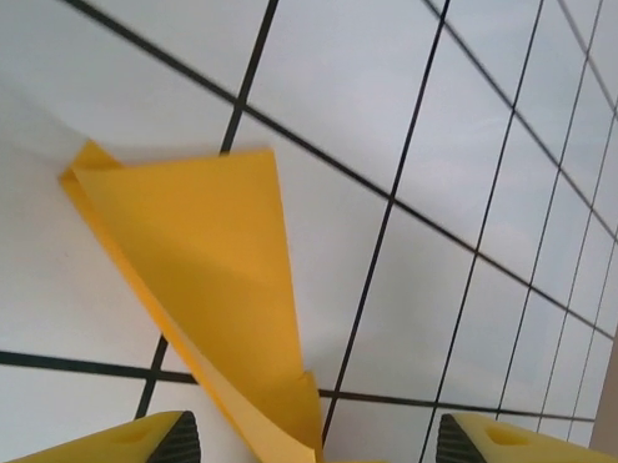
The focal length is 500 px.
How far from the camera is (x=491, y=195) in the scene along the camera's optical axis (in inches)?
12.70

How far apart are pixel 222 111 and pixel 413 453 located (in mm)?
232

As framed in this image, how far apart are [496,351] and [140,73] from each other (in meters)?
0.309

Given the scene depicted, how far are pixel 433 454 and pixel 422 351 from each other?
0.258 ft

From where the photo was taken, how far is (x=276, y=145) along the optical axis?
195 mm

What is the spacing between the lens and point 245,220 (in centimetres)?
18.7

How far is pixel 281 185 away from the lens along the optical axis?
19.8 cm

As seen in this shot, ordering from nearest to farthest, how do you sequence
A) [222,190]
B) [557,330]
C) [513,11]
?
[222,190]
[513,11]
[557,330]

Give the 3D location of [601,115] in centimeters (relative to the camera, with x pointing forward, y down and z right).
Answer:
(45.6, -10.7, 27.0)

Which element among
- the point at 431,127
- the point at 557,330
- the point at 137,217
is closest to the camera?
the point at 137,217

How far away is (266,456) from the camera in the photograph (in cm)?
17.8

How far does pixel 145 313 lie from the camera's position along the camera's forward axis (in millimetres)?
163

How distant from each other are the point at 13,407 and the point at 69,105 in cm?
8.7

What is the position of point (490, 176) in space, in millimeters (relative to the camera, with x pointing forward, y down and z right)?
(318, -35, 116)

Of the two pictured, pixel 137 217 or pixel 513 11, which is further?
pixel 513 11

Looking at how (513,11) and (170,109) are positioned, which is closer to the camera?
(170,109)

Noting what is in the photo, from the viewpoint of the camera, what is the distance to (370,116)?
231 millimetres

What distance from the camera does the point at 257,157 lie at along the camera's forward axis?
0.619ft

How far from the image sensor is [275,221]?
198mm

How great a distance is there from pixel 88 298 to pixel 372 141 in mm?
143

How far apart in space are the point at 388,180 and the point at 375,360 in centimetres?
9.3

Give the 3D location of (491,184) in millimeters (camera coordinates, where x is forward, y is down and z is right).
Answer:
(321, -31, 118)
